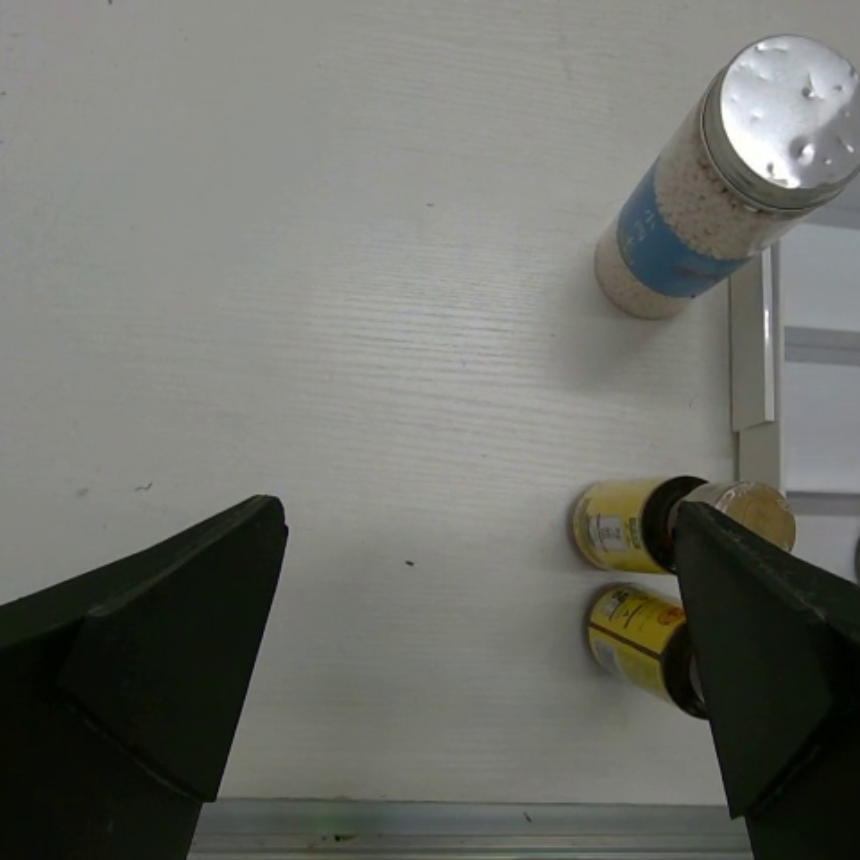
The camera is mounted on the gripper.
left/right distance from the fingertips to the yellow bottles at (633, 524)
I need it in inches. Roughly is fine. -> right by 2 inches
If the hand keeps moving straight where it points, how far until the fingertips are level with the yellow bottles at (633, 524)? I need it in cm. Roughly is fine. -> ~6 centimetres
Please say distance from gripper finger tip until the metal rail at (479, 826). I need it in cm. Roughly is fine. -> ~25 centimetres
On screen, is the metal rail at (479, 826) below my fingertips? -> yes
